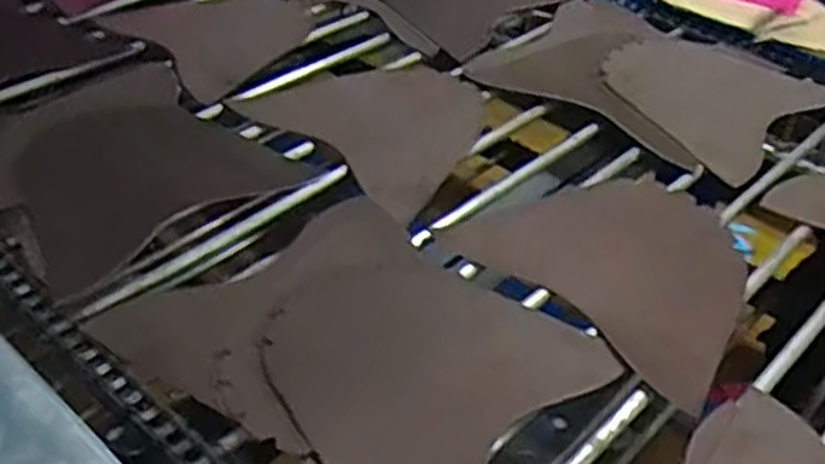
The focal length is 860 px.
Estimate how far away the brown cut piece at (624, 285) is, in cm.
74.0
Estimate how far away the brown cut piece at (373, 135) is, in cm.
88.6
